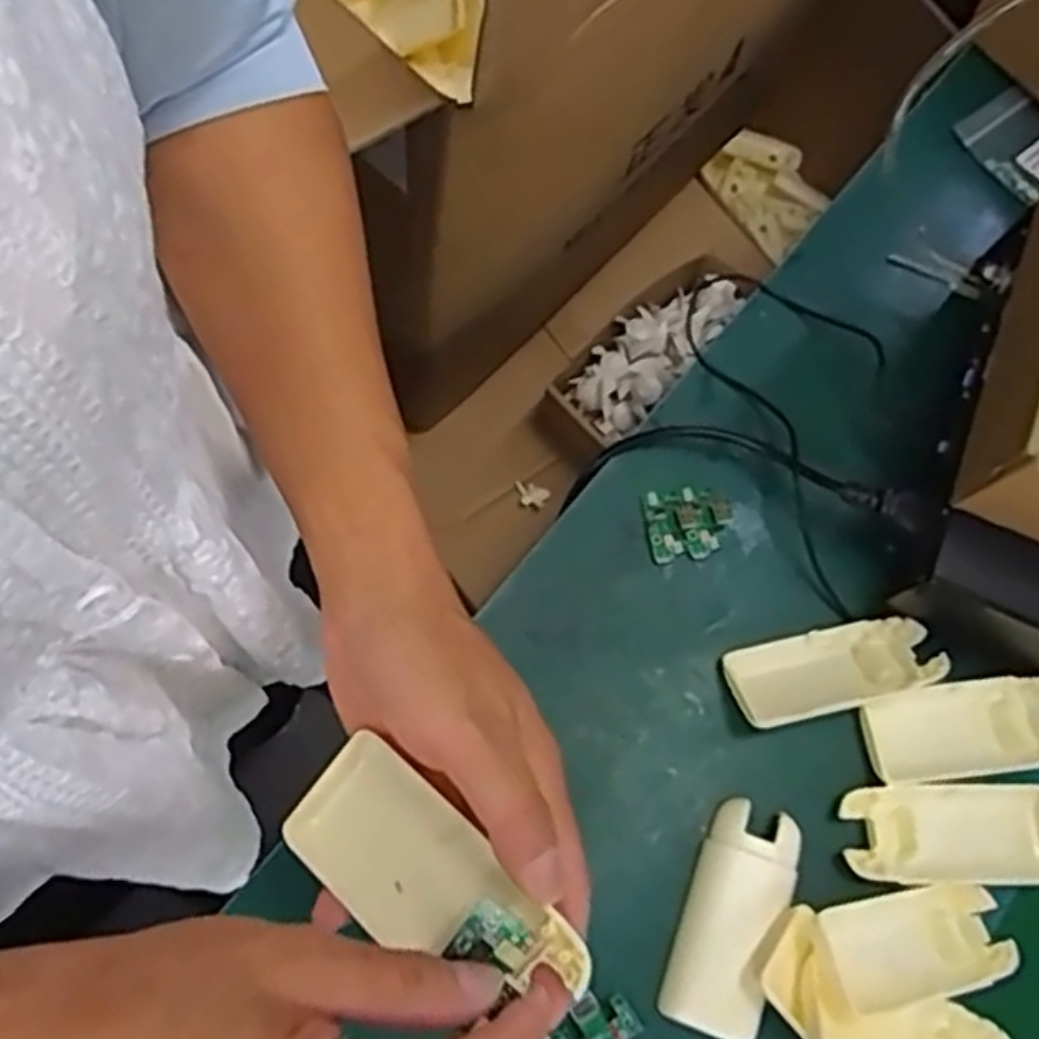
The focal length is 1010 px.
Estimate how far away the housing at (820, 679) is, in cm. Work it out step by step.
Opposite edges: (738, 707), (947, 656)
Actual size ≈ 10.9 cm
Size in pixels = √((947 − 738)² + (707 − 656)²) = 215 px
Depth = focal length × actual size / size in pixels = 1010 × 10.9 / 215 = 51.2 cm
